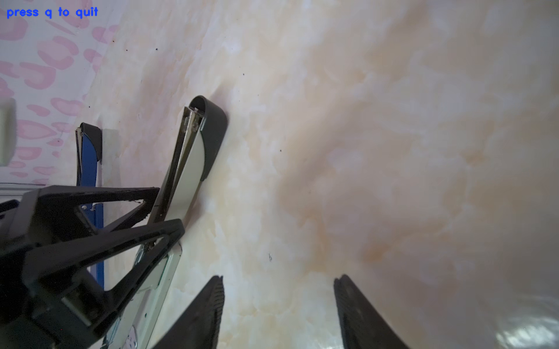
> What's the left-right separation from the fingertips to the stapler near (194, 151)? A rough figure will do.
Probably 7 cm to the left.
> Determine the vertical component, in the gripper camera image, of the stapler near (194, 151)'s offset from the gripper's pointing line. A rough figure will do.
3 cm up relative to the gripper axis.
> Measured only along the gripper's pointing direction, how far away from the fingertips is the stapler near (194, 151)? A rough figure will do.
9 cm or so.
